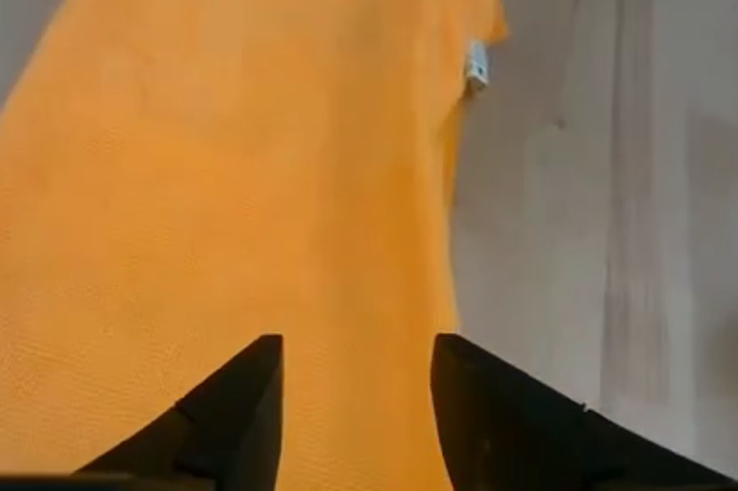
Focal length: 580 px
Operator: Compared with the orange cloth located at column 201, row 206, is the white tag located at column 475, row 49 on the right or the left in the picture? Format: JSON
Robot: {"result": "right"}
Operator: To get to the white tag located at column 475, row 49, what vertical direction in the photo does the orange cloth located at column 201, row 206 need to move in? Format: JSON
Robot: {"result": "up"}
